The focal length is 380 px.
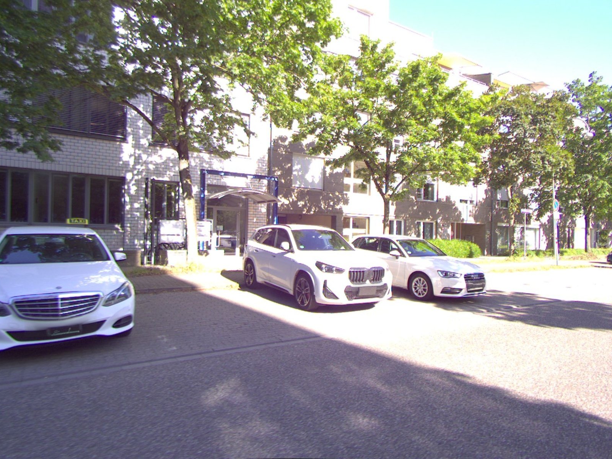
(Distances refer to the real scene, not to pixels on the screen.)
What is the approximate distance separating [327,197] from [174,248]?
9.88 metres

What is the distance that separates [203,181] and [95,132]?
4699 millimetres

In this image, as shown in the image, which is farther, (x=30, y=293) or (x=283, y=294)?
(x=283, y=294)

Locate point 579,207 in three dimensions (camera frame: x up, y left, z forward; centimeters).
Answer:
(130, -1678, 2377)

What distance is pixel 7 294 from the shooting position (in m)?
3.91

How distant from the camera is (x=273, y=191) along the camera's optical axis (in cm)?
1759

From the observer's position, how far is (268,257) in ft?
28.1

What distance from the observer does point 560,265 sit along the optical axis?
18.7 m

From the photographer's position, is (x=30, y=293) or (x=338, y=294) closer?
(x=30, y=293)

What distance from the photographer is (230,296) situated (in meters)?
8.18

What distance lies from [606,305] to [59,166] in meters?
17.6

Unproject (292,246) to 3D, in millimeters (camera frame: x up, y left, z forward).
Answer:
(-333, 299, 7877)

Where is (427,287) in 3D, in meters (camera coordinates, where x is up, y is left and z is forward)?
(-1.26, -2.74, 8.65)

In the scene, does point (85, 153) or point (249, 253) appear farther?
point (85, 153)

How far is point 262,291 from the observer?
874 centimetres

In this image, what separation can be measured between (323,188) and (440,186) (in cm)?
1003

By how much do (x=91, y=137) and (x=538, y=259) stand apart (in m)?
22.2

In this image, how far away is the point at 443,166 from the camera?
16.2 meters

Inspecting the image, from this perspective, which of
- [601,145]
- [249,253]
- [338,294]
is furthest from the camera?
[601,145]

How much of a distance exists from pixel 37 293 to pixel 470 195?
28.8m

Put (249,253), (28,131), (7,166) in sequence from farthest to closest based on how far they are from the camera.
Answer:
(7,166)
(249,253)
(28,131)

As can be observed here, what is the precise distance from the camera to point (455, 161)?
13.0 metres

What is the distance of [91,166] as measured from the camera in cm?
1480
